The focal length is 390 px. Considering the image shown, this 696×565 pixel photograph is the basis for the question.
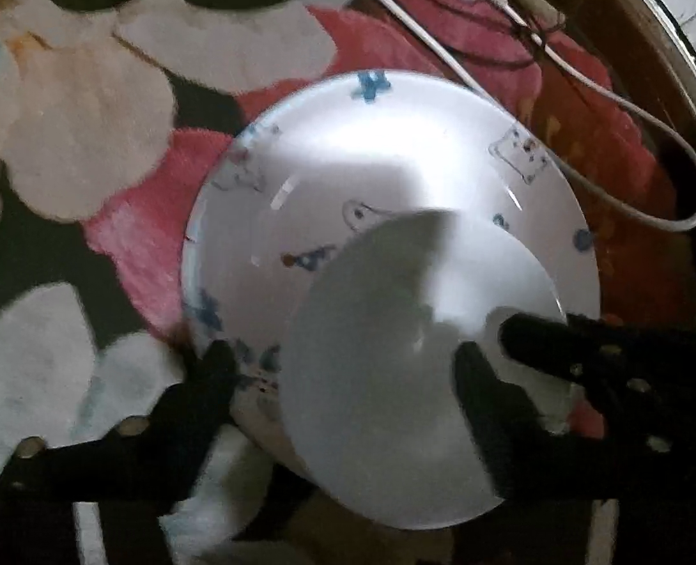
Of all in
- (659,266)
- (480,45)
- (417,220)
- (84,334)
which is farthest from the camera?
(659,266)

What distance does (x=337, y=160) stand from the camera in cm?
17.1

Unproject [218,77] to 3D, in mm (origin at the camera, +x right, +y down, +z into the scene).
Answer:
(-76, -117, 196)

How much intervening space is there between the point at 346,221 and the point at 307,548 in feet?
0.543

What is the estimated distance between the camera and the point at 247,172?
0.474 feet

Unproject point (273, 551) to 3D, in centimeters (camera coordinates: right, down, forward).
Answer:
(-3.7, 13.7, 16.3)

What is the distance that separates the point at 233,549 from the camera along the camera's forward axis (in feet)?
0.518

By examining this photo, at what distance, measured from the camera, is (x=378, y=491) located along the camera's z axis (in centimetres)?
10.7

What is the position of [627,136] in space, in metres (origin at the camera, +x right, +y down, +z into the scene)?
(0.308, -0.152, 0.328)

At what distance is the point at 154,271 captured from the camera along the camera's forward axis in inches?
6.73

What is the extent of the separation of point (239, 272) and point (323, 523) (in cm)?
13.3

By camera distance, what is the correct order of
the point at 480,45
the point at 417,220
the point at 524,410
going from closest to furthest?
1. the point at 524,410
2. the point at 417,220
3. the point at 480,45

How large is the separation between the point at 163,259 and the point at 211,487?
0.366ft

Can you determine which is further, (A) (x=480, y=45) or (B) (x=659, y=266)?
(B) (x=659, y=266)

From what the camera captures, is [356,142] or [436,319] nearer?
[436,319]

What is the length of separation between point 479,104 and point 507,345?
115mm

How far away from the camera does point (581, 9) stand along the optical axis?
32.7 cm

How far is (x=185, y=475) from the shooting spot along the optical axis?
0.071 metres

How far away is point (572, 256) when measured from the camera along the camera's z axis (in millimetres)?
179

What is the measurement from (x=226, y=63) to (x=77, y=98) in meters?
0.093

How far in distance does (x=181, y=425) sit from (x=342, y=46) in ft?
0.796

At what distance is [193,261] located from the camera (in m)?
0.128

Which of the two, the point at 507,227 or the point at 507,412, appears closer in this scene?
the point at 507,412
